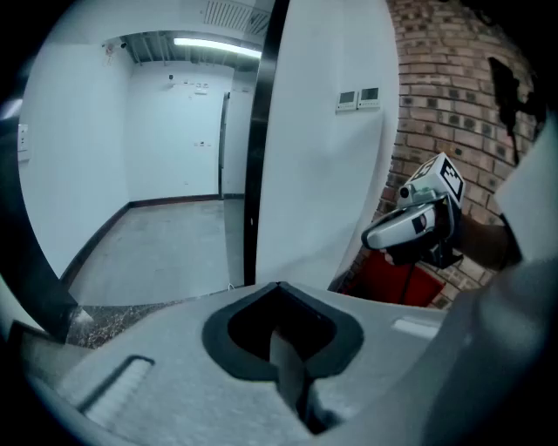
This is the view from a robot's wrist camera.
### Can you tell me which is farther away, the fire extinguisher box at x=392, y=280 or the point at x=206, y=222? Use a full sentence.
Depth comparison of the fire extinguisher box at x=392, y=280 and the point at x=206, y=222: the farther is the point at x=206, y=222.

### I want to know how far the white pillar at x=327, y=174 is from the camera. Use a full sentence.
The distance from the camera to the white pillar at x=327, y=174 is 524 mm.

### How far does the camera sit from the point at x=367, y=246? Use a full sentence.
The photo places the point at x=367, y=246 at a depth of 146 mm.

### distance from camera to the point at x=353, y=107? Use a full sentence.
Measured from the camera, the point at x=353, y=107 is 364 mm away.

